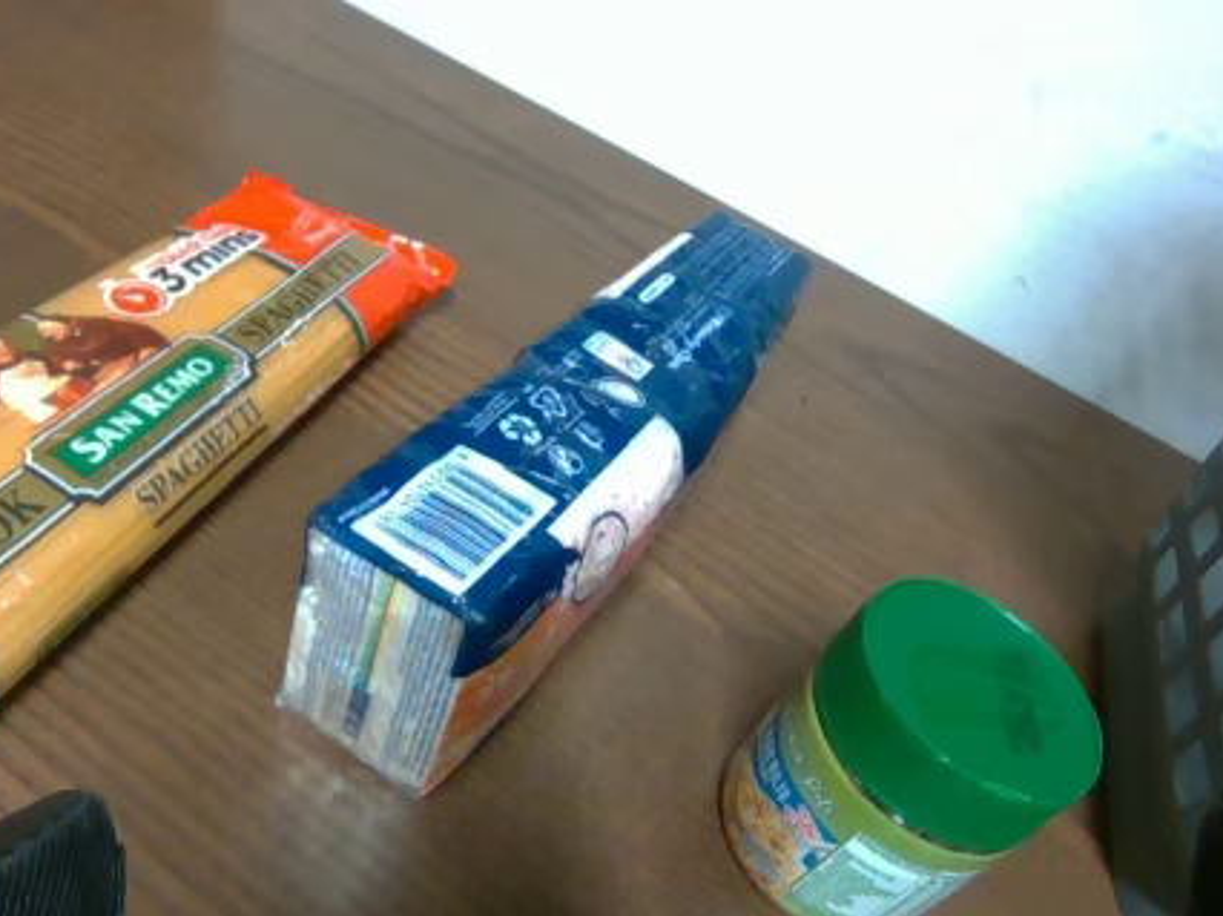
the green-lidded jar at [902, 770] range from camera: 21cm
